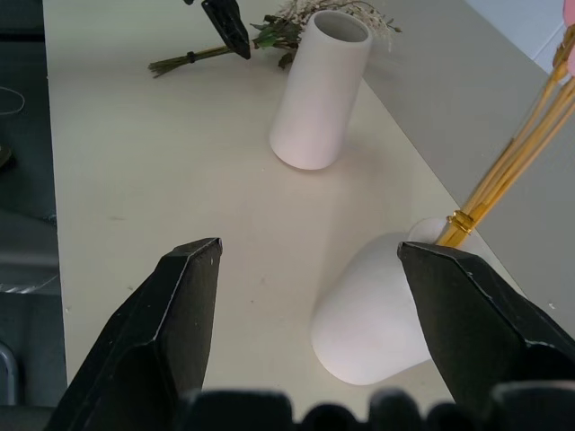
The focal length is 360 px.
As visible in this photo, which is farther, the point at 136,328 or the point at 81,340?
the point at 81,340

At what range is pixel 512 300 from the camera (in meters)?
0.07

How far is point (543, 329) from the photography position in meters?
0.06

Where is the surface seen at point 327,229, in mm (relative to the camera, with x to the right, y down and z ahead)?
(44, 15, 355)

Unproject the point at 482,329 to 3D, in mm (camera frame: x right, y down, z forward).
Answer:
(38, 22, 67)

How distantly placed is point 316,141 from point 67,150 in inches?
9.49

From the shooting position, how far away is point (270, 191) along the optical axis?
36.6 centimetres

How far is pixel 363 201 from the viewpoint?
1.275 ft

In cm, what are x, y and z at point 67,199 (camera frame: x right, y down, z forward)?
(-18.9, -1.3, 30.8)

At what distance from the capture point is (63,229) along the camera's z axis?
0.955 ft

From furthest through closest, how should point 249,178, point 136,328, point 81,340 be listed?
point 249,178, point 81,340, point 136,328

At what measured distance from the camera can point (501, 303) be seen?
6.5cm

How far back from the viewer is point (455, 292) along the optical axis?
0.247 ft

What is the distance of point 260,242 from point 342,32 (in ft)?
0.67

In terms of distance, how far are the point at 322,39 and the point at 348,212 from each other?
0.17 m

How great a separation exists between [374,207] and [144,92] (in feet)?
0.96

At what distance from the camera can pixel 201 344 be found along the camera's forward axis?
0.266 feet

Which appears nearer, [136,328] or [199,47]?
[136,328]

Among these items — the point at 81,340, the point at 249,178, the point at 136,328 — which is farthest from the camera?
the point at 249,178

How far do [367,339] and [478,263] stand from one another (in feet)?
0.50

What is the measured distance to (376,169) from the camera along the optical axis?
422 mm

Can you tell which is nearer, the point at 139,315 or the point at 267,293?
the point at 139,315

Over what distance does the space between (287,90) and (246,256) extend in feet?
0.53
